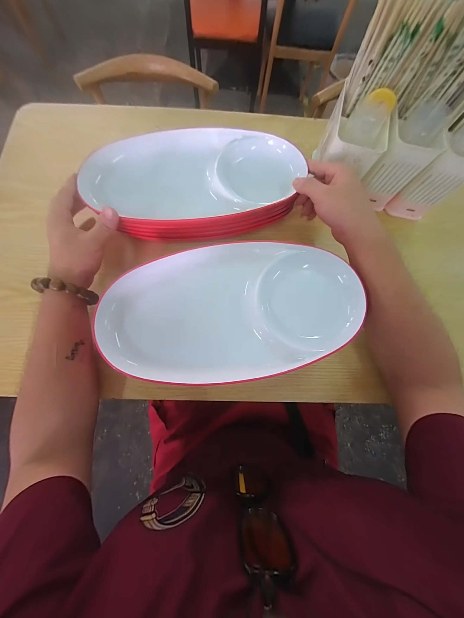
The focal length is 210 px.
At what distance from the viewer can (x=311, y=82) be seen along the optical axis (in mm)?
1495

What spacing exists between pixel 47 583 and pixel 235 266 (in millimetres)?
337

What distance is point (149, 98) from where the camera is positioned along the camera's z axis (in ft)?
4.760

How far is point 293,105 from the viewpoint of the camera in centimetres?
164.2

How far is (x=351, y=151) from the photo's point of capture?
1.013 feet

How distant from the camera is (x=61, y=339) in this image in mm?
284

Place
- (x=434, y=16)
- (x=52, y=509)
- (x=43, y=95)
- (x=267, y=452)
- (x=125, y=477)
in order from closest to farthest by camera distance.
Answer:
1. (x=52, y=509)
2. (x=434, y=16)
3. (x=267, y=452)
4. (x=125, y=477)
5. (x=43, y=95)

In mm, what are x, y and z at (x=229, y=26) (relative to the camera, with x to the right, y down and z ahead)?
(-16, -1712, 1293)

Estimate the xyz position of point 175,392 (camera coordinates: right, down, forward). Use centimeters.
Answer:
(-8.7, 13.0, 33.1)

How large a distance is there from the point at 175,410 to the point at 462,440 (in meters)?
0.454

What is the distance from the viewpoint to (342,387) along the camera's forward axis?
0.341 metres

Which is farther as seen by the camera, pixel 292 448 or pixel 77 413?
pixel 292 448

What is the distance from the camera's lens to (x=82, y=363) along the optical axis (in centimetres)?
29.9

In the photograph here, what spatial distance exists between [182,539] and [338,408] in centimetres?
103.6

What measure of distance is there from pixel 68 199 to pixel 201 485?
1.404 feet

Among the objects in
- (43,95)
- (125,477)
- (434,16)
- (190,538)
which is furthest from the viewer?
(43,95)

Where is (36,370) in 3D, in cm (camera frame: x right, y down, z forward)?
(-24.7, 7.7, 26.9)

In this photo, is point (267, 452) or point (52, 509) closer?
point (52, 509)

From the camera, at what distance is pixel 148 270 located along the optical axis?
290 mm

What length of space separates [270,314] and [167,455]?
407 mm

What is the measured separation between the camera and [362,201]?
10.46 inches

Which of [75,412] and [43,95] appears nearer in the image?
[75,412]

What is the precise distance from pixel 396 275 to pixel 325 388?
191 millimetres
